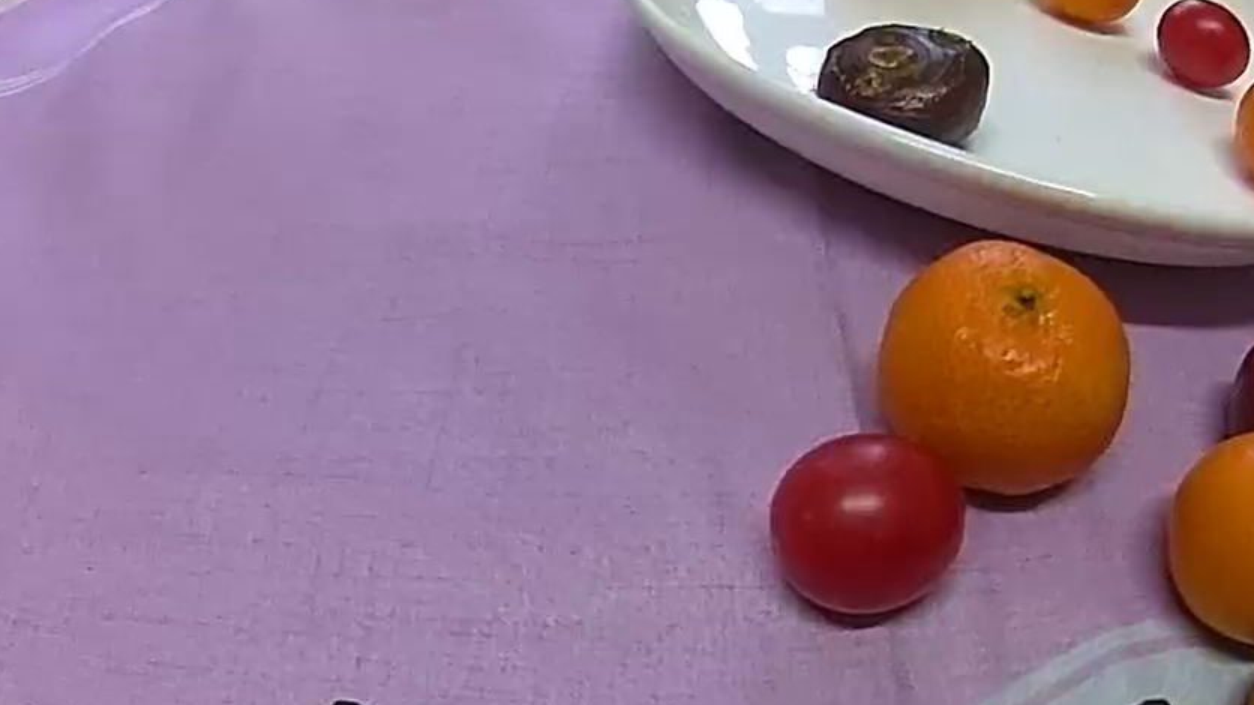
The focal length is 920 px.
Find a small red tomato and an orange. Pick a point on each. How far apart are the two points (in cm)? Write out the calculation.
Small red tomato: at (866, 513), depth ≈ 13.6 cm
Orange: at (999, 351), depth ≈ 14.4 cm
Difference across the image ≈ 3.4 cm
Depth difference = 14.4 - 13.6 = 0.8 cm
Straight-line distance = √(difference across the image² + depth difference²) = √(3.4² + 0.8²) = 3.5 cm
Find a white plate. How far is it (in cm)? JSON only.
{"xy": [1091, 155], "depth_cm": 22.8}
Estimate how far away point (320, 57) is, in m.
0.253
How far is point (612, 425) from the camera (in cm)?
17.1
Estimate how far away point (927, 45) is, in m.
0.208
